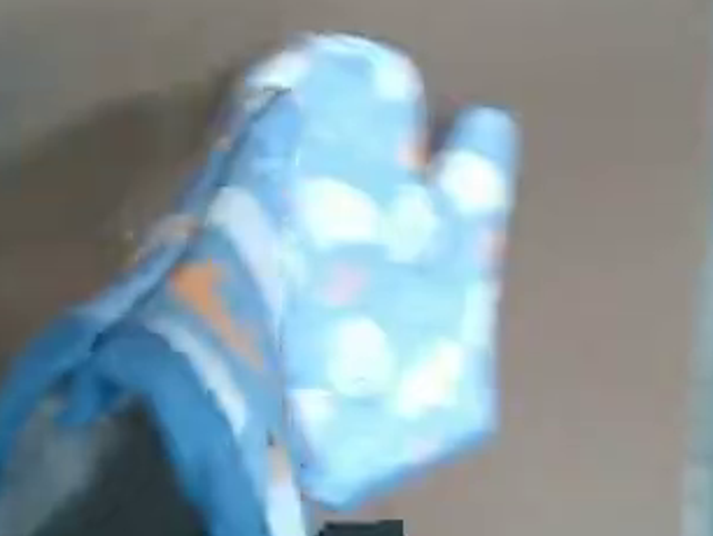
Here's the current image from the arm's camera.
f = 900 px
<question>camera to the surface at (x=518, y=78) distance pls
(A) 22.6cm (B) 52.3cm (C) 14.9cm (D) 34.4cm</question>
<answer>(B) 52.3cm</answer>
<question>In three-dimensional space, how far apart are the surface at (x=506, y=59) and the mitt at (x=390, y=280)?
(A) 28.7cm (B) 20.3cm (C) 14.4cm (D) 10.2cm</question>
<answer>(C) 14.4cm</answer>
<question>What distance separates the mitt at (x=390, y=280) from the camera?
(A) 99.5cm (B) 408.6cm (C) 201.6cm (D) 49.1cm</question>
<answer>(D) 49.1cm</answer>
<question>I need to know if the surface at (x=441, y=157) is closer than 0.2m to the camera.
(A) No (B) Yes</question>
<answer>(A) No</answer>
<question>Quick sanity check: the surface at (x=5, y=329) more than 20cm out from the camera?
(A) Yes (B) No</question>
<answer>(A) Yes</answer>
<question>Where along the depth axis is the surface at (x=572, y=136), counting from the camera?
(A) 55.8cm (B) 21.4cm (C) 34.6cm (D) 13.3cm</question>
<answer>(A) 55.8cm</answer>
